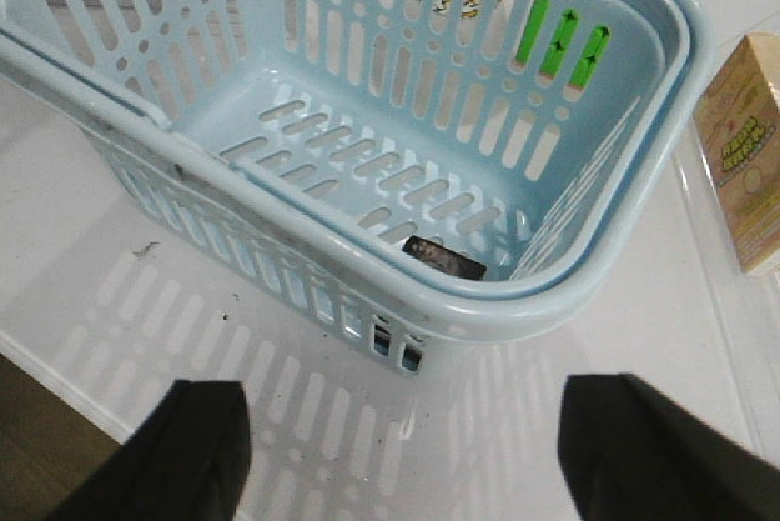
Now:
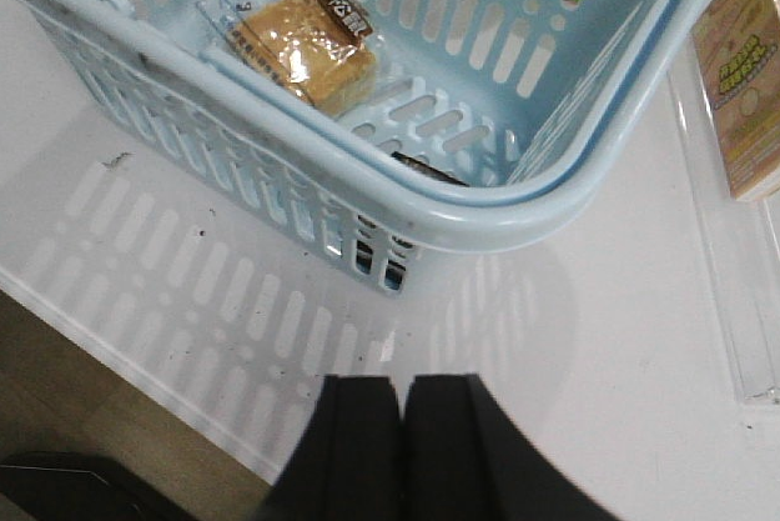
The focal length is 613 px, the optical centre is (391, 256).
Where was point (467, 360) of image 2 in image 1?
[486, 441]
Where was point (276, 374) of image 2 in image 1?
[296, 458]
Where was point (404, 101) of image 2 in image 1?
[418, 186]
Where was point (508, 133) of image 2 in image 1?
[519, 213]
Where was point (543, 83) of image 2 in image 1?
[550, 167]
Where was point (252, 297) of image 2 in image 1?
[273, 380]
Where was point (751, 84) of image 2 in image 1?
[753, 163]
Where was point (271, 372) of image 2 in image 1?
[292, 456]
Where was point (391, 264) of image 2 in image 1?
[408, 346]
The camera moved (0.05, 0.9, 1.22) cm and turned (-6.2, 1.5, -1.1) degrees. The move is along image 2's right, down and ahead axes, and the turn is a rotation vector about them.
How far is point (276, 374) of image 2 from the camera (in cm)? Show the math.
Same point in image 1: (296, 458)
Lens distortion: small
With the camera's turn undone = (296, 458) rotated by (6.2, -1.5, 1.1) degrees = (279, 385)
Disparity in y = 385 - 374 = 11 px
Pixels from centre = 385 - 256 = 129 px
Depth = (focal length * move down - pixels from centre * move ahead) / disparity = (613 * 0.9 - 129 * 1.22) / 11 = (551.7 - 157.38) / 11 = 394.32 / 11 = 35.8 cm
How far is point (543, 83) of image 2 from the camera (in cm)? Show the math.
Same point in image 1: (550, 167)
Lens distortion: small
With the camera's turn undone = (550, 167) rotated by (6.2, -1.5, 1.1) degrees = (539, 102)
Disparity in y = 102 - 83 = 19 px
Pixels from centre = 102 - 256 = -154 px
Depth = (focal length * move down - pixels from centre * move ahead) / disparity = (613 * 0.9 - (-154) * 1.22) / 19 = (551.7 - (-187.88)) / 19 = 739.58 / 19 = 38.9 cm
